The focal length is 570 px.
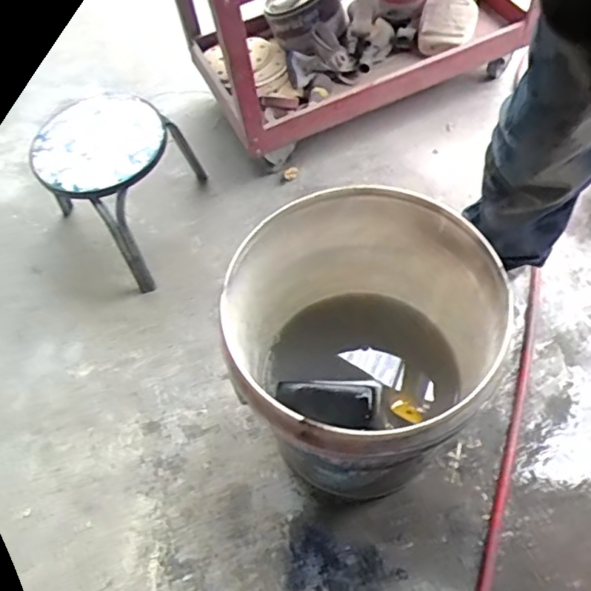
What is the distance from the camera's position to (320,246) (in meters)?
0.75

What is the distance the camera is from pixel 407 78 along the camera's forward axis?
1.08 meters

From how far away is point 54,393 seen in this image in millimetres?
928

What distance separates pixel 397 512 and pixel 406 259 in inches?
14.20

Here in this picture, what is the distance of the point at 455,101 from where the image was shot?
114.7cm

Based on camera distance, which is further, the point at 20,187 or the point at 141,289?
the point at 20,187

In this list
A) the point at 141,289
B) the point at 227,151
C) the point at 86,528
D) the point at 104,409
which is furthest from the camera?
the point at 227,151

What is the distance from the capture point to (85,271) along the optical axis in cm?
104.3

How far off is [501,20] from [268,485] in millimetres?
996

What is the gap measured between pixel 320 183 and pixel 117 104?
41.3 cm

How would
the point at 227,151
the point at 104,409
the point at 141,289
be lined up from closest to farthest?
the point at 104,409 → the point at 141,289 → the point at 227,151

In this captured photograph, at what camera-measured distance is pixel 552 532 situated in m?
0.78

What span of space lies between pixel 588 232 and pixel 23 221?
1046 millimetres

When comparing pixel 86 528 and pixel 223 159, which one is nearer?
pixel 86 528

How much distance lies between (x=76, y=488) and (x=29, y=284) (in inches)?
15.30

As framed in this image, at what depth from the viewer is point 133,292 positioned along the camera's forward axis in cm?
101.3

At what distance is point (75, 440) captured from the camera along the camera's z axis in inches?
35.02

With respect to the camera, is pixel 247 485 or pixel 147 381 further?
pixel 147 381

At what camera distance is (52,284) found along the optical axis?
3.377ft

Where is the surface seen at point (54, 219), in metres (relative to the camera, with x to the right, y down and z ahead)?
(-0.464, -0.146, 1.091)

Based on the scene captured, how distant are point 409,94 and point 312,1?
0.834 feet

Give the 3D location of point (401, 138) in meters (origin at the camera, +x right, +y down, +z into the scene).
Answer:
(0.212, -0.312, 1.130)

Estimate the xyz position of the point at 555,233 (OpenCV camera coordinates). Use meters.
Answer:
(0.376, -0.089, 0.818)
